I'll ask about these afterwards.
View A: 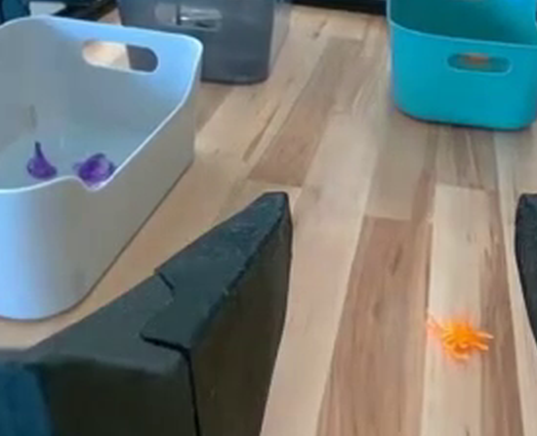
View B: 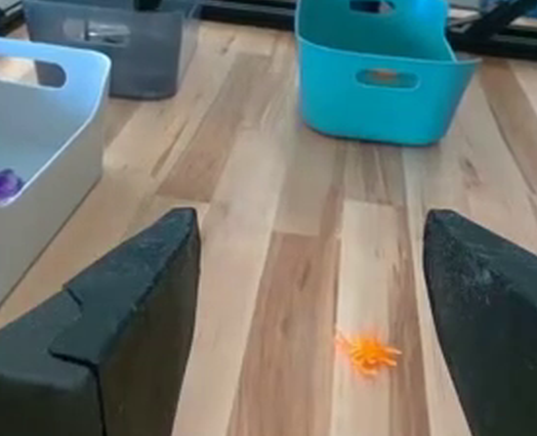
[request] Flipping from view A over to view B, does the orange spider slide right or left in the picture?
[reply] Left
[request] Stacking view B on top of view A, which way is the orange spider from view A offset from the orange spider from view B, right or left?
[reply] Right
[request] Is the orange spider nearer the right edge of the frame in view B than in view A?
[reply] No
